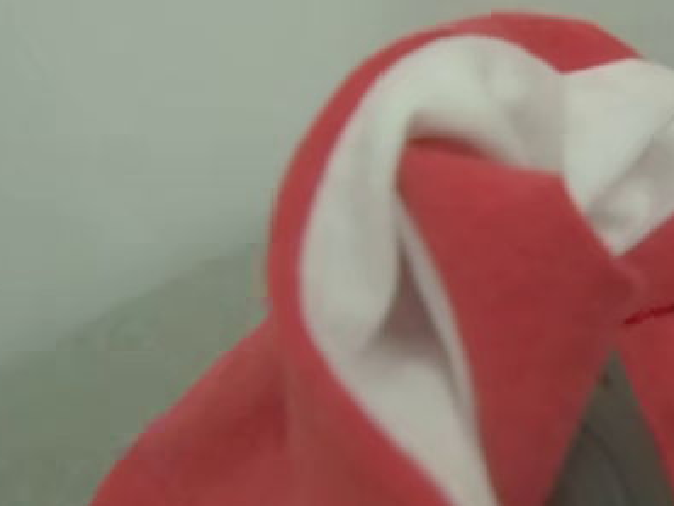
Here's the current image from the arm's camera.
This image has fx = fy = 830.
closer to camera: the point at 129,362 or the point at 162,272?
the point at 129,362
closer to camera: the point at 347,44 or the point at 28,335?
the point at 28,335
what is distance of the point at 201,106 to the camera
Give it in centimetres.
52.9 cm
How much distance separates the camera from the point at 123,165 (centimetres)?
50.9 cm
